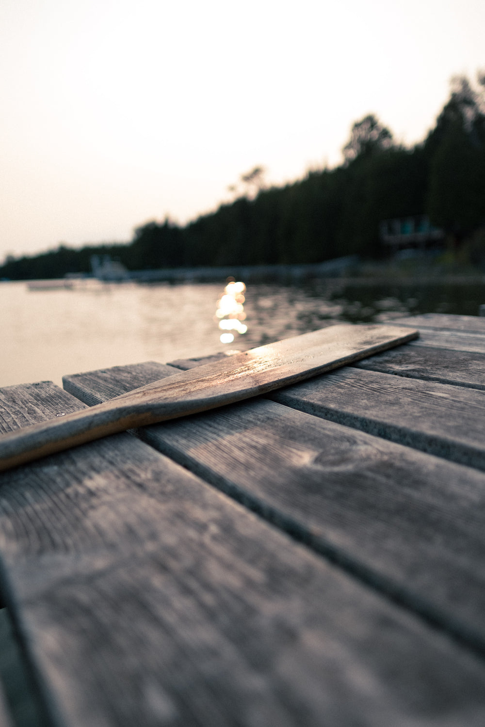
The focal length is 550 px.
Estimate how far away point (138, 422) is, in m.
0.593
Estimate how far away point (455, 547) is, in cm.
54.7
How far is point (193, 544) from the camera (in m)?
0.550
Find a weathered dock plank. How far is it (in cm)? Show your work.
Location: (113, 380)
Endpoints: (65, 390), (176, 369)
Size in pixels = √((176 − 65)² + (390 − 369)²) = 113 px
True size ≈ 13.5 cm
Distance = focal length × true size / size in pixels = 550 × 13.5 / 113 = 65.7 cm
